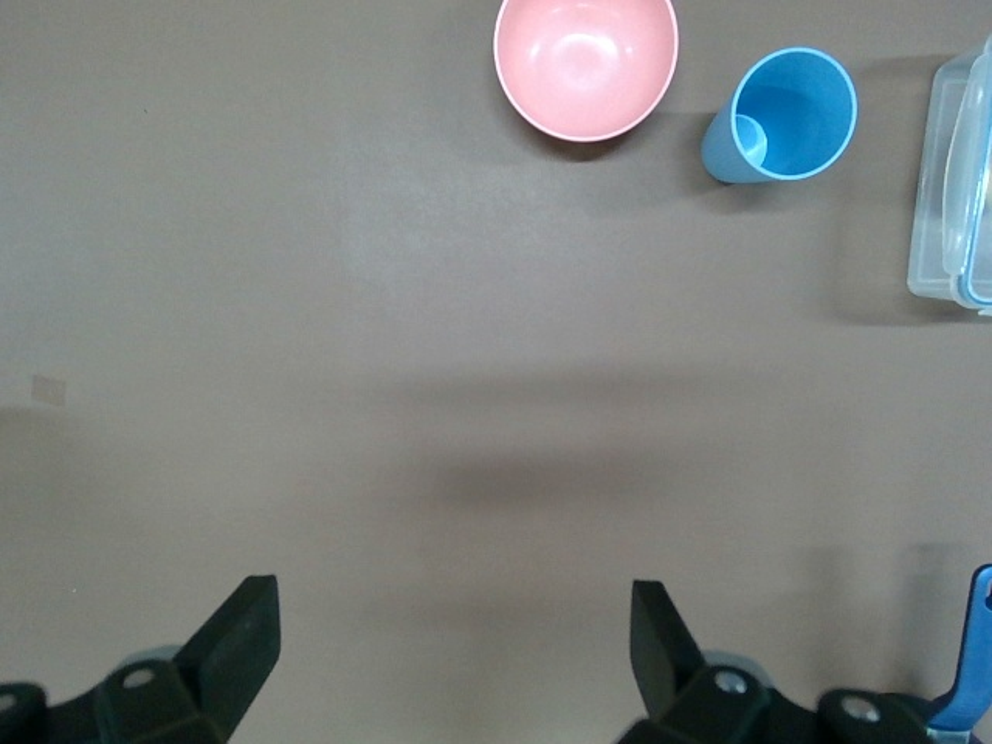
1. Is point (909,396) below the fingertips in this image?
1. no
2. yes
1. no
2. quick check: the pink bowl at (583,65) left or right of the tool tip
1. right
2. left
1. right
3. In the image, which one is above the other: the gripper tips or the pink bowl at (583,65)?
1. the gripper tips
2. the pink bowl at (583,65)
2. the pink bowl at (583,65)
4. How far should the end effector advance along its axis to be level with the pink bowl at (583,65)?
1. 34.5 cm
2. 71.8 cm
1. 34.5 cm
